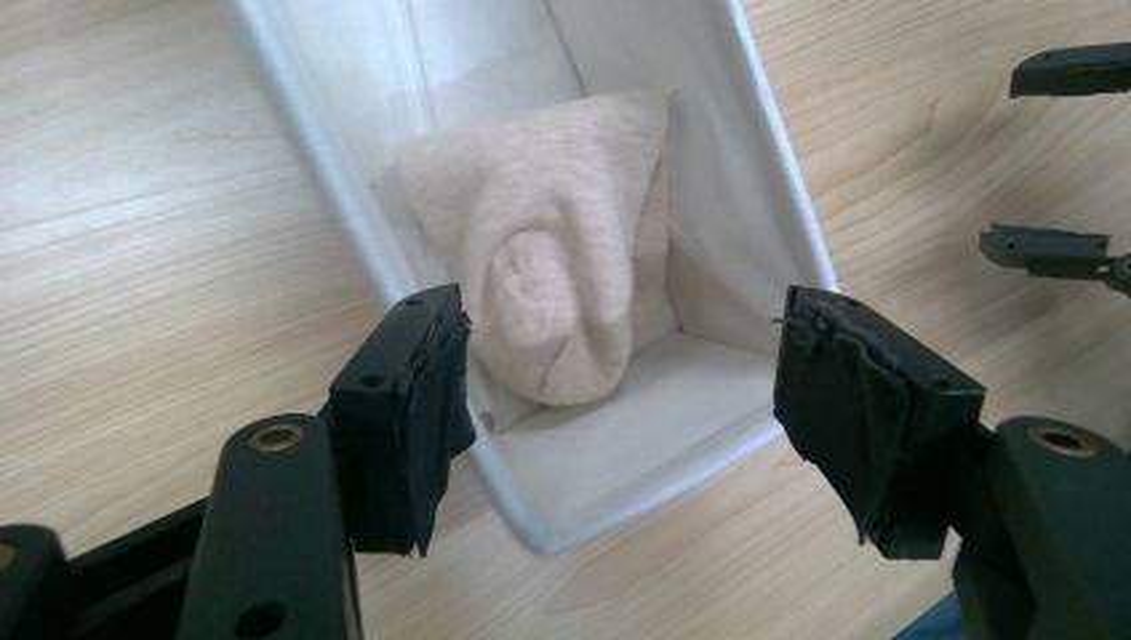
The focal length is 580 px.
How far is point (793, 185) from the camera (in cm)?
14.9
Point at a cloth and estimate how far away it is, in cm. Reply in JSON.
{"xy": [534, 190], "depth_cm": 18.2}
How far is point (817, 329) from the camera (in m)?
0.09
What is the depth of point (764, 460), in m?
0.28
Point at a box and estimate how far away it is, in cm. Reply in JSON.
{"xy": [390, 70], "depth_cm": 20.7}
